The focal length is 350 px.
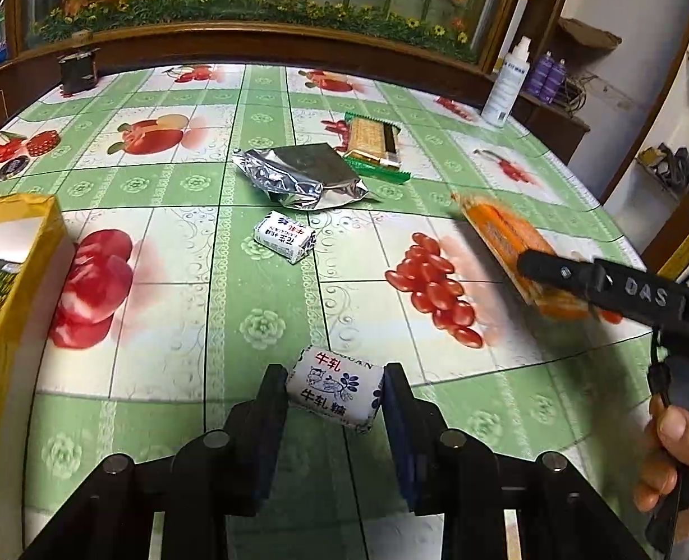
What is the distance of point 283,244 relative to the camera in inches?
7.52

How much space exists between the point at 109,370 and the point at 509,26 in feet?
5.370

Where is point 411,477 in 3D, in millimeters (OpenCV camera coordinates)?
(16, 46, 71)

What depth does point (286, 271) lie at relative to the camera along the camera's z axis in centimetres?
19.5

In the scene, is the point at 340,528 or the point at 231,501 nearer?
the point at 231,501

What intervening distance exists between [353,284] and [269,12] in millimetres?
1140

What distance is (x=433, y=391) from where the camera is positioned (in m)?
0.165

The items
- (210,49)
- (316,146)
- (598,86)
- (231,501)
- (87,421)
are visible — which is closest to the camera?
(231,501)

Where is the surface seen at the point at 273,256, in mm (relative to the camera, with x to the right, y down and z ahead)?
(-42, -14, 201)

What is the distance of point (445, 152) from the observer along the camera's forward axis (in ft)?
1.197

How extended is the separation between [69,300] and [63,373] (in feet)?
0.147

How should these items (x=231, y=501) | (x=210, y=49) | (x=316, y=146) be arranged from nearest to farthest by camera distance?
(x=231, y=501)
(x=316, y=146)
(x=210, y=49)

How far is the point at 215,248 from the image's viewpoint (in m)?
0.194

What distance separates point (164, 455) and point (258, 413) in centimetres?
6.5

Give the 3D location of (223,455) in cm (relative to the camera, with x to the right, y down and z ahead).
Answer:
(-2.9, 4.2, 7.2)

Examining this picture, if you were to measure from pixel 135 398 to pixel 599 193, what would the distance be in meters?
1.749

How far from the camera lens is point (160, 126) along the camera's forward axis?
280mm

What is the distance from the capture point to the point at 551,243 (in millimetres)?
295

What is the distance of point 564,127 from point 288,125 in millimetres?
1438

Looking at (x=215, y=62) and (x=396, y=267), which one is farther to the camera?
(x=215, y=62)

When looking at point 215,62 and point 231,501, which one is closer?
point 231,501

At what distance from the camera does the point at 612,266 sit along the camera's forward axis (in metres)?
0.120

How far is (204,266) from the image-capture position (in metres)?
0.184
